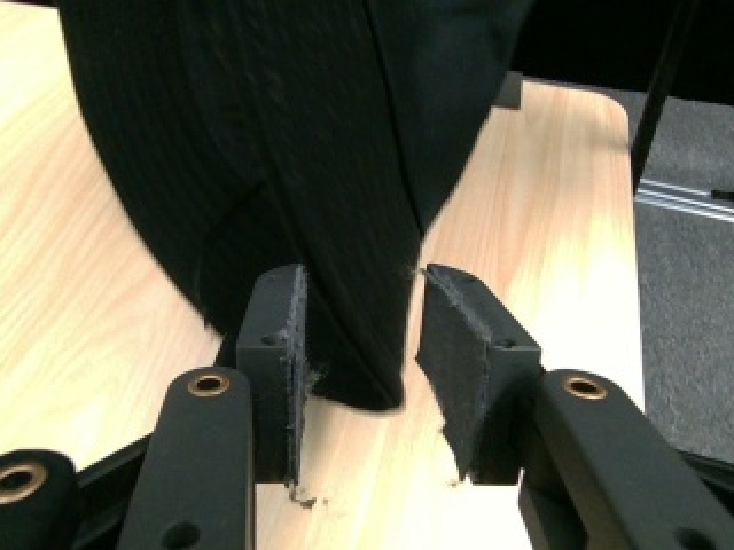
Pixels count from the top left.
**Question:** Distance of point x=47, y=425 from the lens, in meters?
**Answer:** About 0.208 meters

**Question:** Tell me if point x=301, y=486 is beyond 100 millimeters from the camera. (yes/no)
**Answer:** Yes

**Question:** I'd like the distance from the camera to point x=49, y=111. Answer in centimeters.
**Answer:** About 34.2 centimeters

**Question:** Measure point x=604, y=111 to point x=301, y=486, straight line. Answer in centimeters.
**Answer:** About 33.2 centimeters

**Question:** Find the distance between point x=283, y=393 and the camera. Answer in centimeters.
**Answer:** About 7.3 centimeters

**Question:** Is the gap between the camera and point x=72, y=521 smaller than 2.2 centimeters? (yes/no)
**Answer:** No

